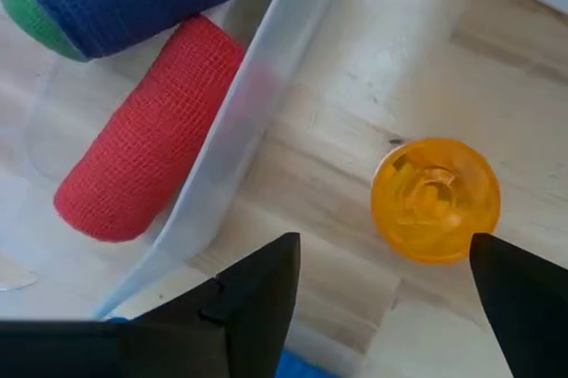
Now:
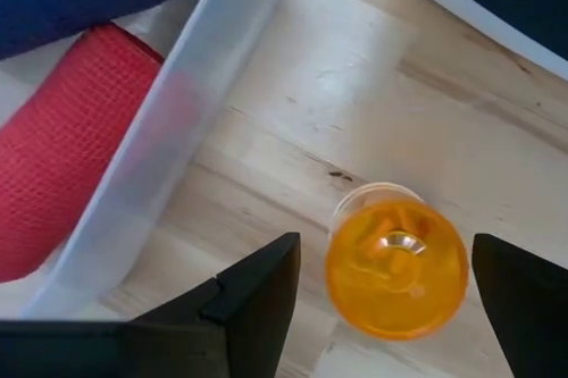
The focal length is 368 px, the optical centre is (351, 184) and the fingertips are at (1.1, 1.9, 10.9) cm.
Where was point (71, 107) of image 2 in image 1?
[173, 86]
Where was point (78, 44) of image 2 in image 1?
[177, 34]
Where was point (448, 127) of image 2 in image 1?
[501, 92]
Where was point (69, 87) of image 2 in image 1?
[172, 70]
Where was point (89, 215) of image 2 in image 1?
[189, 183]
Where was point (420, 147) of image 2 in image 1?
[474, 111]
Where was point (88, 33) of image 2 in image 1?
[184, 23]
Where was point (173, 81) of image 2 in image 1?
[255, 61]
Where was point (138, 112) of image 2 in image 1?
[229, 89]
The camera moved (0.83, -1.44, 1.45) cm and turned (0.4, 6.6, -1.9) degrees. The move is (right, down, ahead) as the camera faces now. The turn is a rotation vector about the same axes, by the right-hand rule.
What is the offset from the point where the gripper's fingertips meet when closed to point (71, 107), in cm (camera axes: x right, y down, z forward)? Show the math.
Same point in image 1: (173, 86)
Lens distortion: small
With the camera's turn undone = (173, 86) rotated by (-0.4, -6.6, 1.9) degrees = (121, 75)
Shift in x = 121 - 71 = 50 px
Pixels from centre = 121 - 351 = -230 px
Depth = (focal length * move right - pixels from centre * move ahead) / shift = (368 * 0.83 - (-230) * 1.45) / 50 = (305.44 - (-333.5)) / 50 = 638.94 / 50 = 12.8 cm
Right of the camera ~ -9.9 cm
Down from the camera ~ -2.7 cm
From the fingertips = (right, down, depth) - fingertips = (-9.9, -2.7, 12.8) - (1.1, 1.9, 10.9) = (-11.0, -4.6, 1.9) cm
Between the fingers? no
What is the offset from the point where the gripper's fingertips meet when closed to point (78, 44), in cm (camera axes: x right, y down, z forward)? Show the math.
Same point in image 1: (177, 34)
Lens distortion: small
With the camera's turn undone = (177, 34) rotated by (-0.4, -6.6, 1.9) degrees = (128, 21)
Shift in x = 128 - 78 = 50 px
Pixels from centre = 128 - 351 = -223 px
Depth = (focal length * move right - pixels from centre * move ahead) / shift = (368 * 0.83 - (-223) * 1.45) / 50 = (305.44 - (-323.35)) / 50 = 628.79 / 50 = 12.6 cm
Right of the camera ~ -9.5 cm
Down from the camera ~ -4.9 cm
From the fingertips = (right, down, depth) - fingertips = (-9.5, -4.9, 12.6) - (1.1, 1.9, 10.9) = (-10.6, -6.8, 1.7) cm
Between the fingers? no
